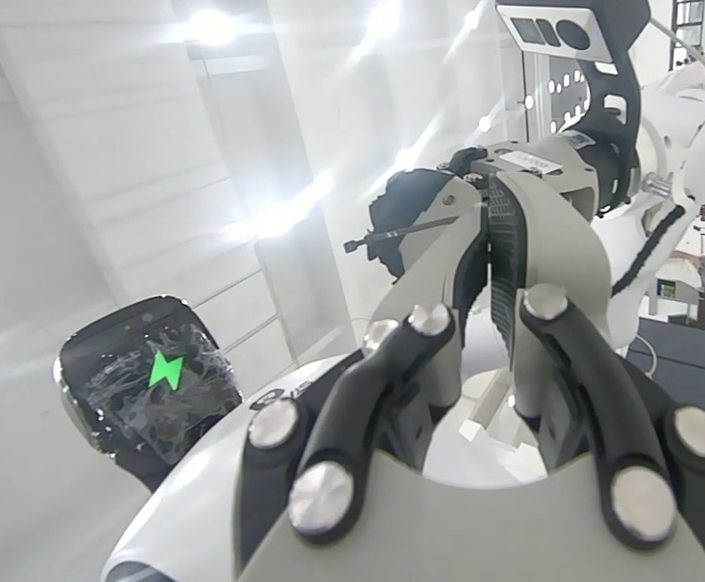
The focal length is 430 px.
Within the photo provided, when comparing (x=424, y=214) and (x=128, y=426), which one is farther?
(x=128, y=426)

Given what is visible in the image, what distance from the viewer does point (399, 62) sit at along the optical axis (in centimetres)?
528.0

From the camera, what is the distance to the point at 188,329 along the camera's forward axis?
0.71m

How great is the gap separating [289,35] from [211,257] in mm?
2511

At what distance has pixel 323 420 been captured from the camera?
0.08 m

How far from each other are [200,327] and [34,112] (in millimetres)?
4201

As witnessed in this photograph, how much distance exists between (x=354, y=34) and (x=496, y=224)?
227.29 inches

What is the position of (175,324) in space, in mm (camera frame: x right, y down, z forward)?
(-227, 33, 709)

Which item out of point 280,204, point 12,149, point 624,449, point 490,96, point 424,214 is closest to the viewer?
point 624,449

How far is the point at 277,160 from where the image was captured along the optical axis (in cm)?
522.2

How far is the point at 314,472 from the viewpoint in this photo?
7.3 cm

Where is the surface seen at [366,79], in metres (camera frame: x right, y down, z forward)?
(0.131, -2.684, 5.176)

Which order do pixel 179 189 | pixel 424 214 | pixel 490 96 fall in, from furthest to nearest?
pixel 490 96
pixel 179 189
pixel 424 214

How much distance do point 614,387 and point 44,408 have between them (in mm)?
5202

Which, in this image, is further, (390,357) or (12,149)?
(12,149)

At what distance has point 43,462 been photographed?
186.41 inches

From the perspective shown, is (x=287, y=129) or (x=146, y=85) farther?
(x=287, y=129)

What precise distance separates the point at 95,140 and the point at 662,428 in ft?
16.06

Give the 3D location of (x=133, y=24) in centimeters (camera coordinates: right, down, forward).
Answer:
(-189.3, -241.2, 411.7)

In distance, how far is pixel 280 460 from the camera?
82 mm

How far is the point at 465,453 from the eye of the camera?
0.44 metres

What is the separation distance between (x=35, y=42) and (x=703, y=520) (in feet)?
16.19

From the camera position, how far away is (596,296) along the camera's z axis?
0.09 meters
